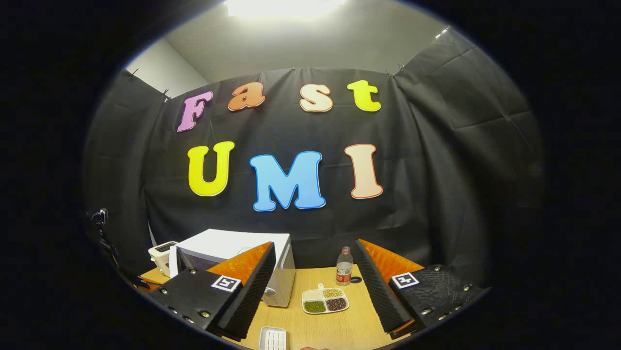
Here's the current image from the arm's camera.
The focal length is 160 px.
How far is the point at [329, 96] located from the point at [312, 266]?
(a) 1.03 metres
(b) 0.53 metres
Answer: (a)
What depth does the camera see the point at [340, 175] at?
(a) 0.73 metres
(b) 0.22 metres
(c) 0.40 metres
Answer: (a)
What's the depth of the point at [370, 157] in this frame?
(a) 0.19 metres
(b) 0.38 metres
(c) 0.10 metres
(d) 0.74 metres
Answer: (d)
Depth-wise, the point at [280, 276] or the point at [312, 266]: which comes first?
(a) the point at [312, 266]
(b) the point at [280, 276]
Answer: (b)
Between the point at [360, 179] and the point at [340, 175], how far is it?
(a) 0.10 metres
(b) 0.16 metres
Answer: (a)
Let me know the depth of the point at [383, 172].
(a) 0.51 metres
(b) 0.73 metres
Answer: (b)
Depth reading at the point at [360, 179]?
(a) 1.11 metres
(b) 0.73 metres
Answer: (b)
Quick check: how far is the point at [280, 276] from the point at [383, 172]?
(a) 0.69 metres
(b) 0.14 metres
(c) 1.52 metres
(d) 0.32 metres
Answer: (a)
